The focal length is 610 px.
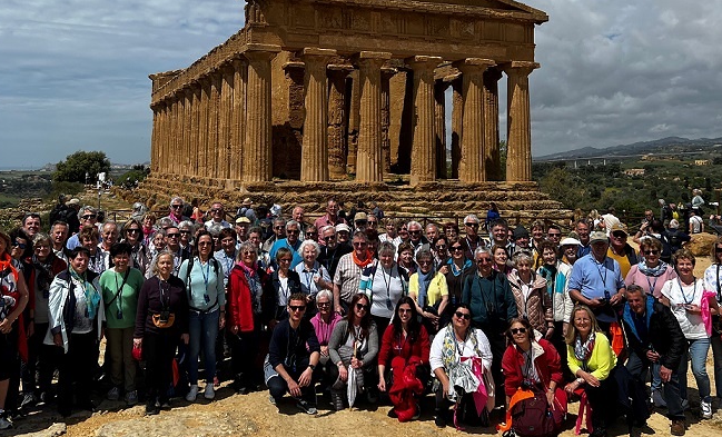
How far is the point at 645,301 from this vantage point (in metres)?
7.67

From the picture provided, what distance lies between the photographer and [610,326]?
784 cm

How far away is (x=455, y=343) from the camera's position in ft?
24.7

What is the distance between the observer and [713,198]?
55.7m

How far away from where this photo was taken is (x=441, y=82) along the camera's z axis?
2948 centimetres

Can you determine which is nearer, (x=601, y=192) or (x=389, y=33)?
(x=389, y=33)

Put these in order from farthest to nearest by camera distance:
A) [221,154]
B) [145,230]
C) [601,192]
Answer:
[601,192] → [221,154] → [145,230]

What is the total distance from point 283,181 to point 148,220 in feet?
36.4

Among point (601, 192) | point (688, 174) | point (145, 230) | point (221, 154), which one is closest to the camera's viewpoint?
point (145, 230)

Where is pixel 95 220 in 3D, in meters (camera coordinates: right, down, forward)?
(-4.06, 0.03, 9.15)

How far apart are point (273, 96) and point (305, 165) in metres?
7.68

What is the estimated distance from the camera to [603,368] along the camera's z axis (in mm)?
7313

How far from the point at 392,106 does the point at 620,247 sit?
22.4 metres

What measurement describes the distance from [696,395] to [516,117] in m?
18.3

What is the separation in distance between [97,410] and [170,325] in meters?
1.43

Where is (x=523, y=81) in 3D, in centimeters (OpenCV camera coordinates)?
(672, -569, 2551)

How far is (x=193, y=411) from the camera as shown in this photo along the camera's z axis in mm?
7589

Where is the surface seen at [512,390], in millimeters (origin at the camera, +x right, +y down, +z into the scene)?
(1786, 2037, 7426)

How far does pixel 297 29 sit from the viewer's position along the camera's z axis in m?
21.5

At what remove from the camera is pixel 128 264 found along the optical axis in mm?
7601

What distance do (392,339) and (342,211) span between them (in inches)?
275

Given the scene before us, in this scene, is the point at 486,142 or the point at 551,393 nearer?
the point at 551,393

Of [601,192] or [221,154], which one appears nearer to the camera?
[221,154]
